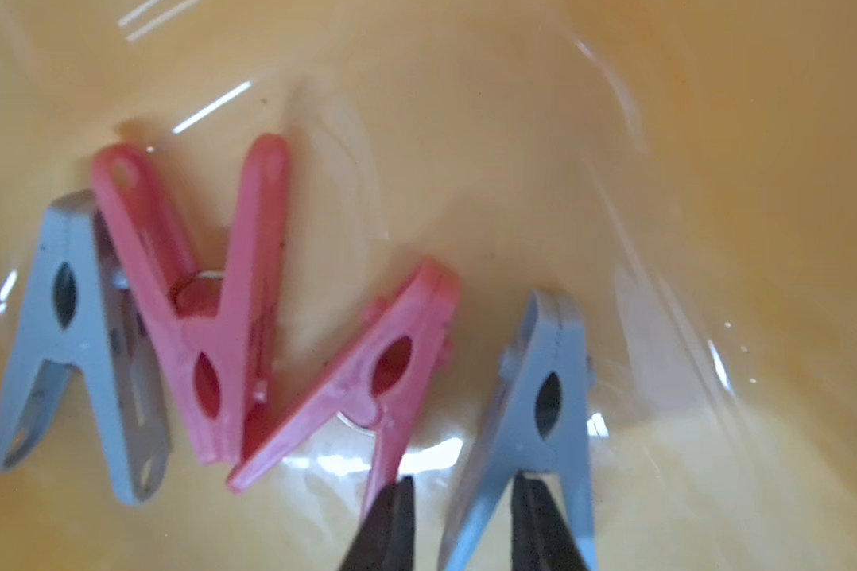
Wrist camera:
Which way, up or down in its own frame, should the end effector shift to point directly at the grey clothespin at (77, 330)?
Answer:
up
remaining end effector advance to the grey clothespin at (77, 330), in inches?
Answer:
0.6
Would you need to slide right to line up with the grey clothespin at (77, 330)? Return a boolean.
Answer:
false
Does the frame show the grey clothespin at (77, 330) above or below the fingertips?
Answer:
above
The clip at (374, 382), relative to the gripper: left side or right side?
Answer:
left
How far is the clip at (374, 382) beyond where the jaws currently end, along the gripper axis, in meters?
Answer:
0.010
